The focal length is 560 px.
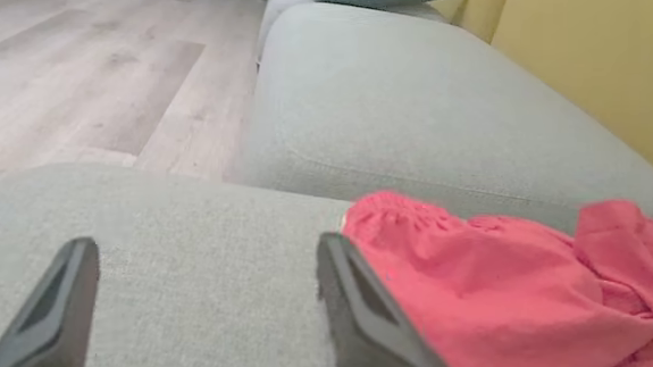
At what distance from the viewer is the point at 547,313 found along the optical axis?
0.30 metres

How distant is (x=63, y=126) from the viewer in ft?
4.40

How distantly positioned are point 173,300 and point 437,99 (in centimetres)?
61.6

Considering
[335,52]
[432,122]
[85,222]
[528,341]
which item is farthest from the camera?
[335,52]

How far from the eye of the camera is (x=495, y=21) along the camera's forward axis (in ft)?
5.57

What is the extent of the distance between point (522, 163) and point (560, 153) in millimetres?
70

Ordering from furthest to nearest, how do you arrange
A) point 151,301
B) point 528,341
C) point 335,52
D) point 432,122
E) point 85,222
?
point 335,52 → point 432,122 → point 85,222 → point 151,301 → point 528,341

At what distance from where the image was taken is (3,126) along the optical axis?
126.6 cm

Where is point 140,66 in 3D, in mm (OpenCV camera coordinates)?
(-665, -426, 1932)

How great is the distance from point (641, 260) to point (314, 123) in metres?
0.44

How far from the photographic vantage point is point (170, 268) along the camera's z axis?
0.35 metres

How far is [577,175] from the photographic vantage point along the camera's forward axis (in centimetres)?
74.1

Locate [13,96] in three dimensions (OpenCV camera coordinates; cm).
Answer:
(-88.2, -25.4, 144.5)

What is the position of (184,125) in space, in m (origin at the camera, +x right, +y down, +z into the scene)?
(-0.393, -0.163, 1.515)

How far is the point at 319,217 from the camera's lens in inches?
18.30

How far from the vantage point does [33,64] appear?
172.5cm

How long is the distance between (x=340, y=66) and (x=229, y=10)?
239.6 cm

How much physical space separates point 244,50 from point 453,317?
7.360 feet

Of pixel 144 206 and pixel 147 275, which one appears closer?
pixel 147 275

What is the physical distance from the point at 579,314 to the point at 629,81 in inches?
34.26

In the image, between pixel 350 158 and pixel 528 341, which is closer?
pixel 528 341

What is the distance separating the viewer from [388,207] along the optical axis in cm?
35.2

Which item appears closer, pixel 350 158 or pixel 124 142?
pixel 350 158
